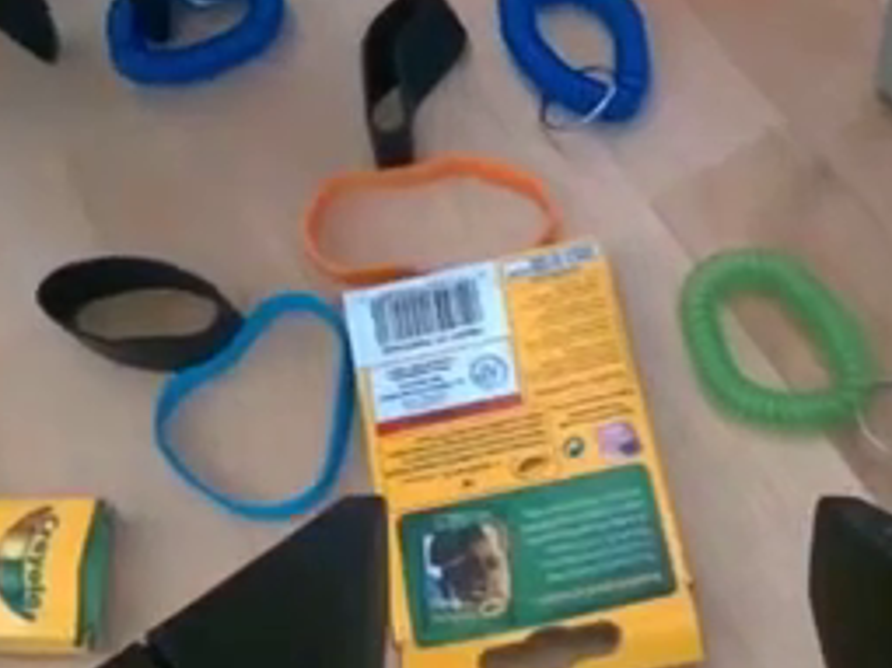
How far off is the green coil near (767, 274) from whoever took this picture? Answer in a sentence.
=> It's about 11.9 inches away.
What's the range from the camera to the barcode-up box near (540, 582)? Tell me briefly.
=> Depth: 10.5 inches.
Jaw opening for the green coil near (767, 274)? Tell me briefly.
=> Somewhere near 1.8 inches.
